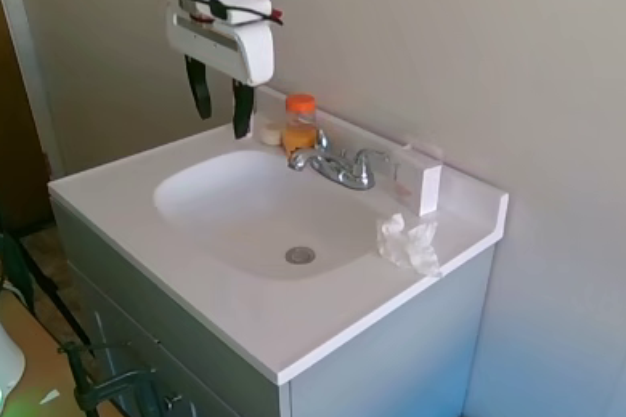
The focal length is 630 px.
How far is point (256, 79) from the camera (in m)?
0.821
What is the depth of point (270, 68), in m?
0.827
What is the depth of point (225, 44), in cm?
82.4
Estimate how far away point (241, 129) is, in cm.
90.6
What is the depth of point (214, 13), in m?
0.787
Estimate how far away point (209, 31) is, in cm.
84.0
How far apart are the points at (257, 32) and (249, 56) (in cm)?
3.2
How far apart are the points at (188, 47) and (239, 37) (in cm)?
13.7
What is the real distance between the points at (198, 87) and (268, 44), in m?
0.169
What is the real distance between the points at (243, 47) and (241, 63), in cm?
2.8
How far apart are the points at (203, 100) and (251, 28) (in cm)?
18.9
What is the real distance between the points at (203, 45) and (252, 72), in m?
0.105
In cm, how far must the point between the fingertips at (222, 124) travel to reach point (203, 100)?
4.7
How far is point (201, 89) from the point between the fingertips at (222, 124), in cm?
5.9
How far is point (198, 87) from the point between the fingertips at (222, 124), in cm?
6.2
